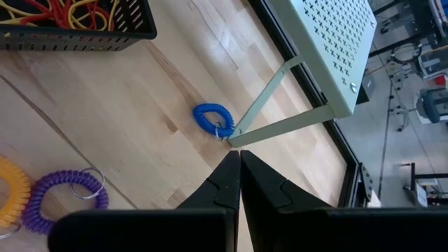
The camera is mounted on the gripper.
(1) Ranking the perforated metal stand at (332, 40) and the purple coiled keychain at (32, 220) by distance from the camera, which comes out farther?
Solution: the perforated metal stand
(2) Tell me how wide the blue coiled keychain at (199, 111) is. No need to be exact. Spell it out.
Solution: two inches
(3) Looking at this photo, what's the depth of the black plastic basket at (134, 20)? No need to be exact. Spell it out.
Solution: eight inches
